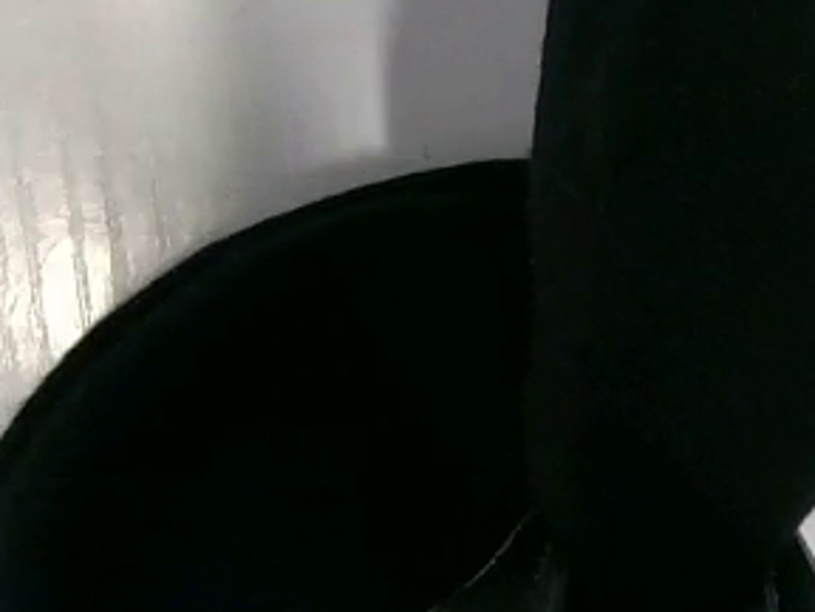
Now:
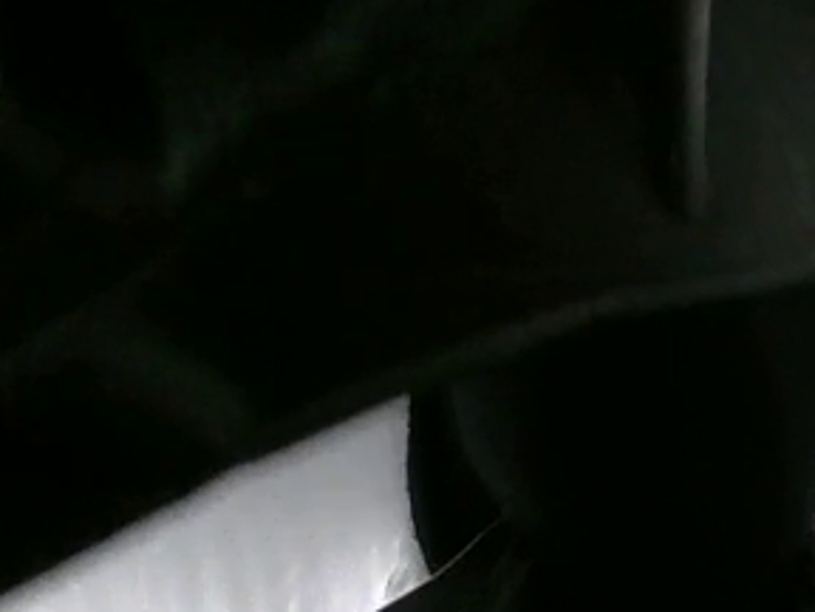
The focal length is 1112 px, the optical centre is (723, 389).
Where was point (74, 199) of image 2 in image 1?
moved
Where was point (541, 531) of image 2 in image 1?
on the gripper
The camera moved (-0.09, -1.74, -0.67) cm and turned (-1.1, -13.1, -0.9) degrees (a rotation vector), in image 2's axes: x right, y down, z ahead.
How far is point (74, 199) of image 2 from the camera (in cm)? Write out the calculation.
Same point in image 1: it moved, so can't triangulate
Estimated depth ≈ 4.2 cm
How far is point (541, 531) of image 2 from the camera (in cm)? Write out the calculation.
Same point in image 1: it moves with the camera, so can't triangulate
Estimated depth ≈ 11.9 cm
